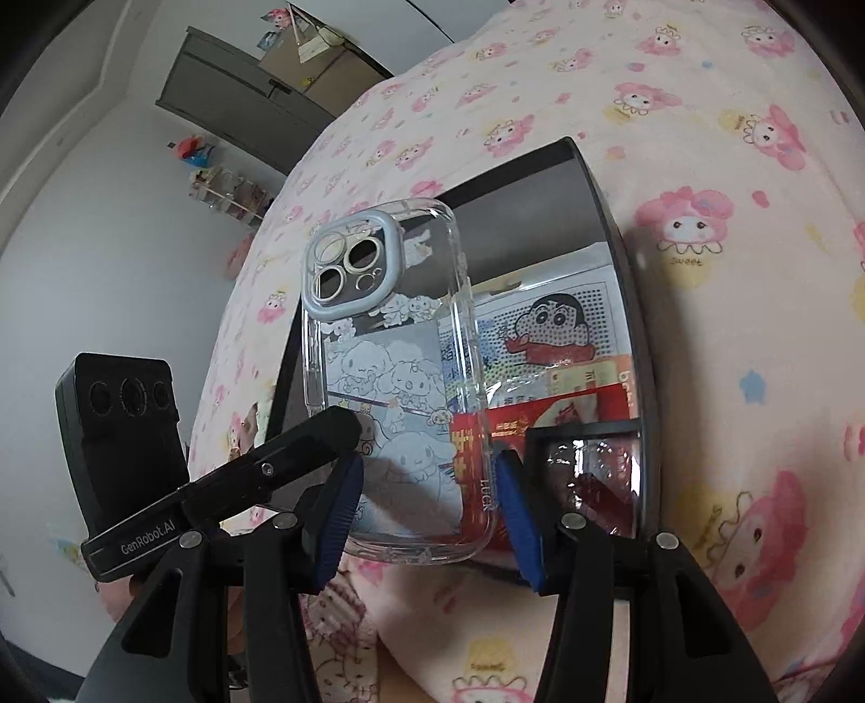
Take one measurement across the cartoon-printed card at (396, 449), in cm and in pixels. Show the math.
True span ≈ 8.5 cm
Endpoints: (377, 332), (411, 536)
Apparent span = √((411 - 377)² + (536 - 332)²) = 207 px
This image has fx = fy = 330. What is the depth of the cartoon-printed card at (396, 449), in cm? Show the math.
Depth = focal length × true span / apparent span = 330 × 8.5 / 207 = 13.6 cm
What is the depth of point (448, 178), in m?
0.405
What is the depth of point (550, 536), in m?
0.071
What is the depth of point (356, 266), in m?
0.142
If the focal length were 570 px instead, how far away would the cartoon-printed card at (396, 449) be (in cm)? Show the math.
Depth = focal length × true span / apparent span = 570 × 8.5 / 207 = 23.4 cm
